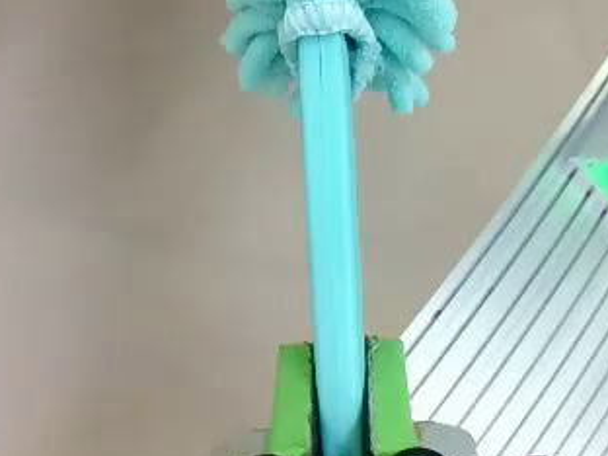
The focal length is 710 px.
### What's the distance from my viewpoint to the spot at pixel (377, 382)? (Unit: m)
0.13

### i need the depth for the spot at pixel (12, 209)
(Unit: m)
0.41

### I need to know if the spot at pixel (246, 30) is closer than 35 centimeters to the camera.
Yes.

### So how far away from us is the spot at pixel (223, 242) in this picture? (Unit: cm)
45

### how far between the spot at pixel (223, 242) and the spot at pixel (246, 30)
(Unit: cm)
31

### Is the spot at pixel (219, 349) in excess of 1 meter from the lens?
No.

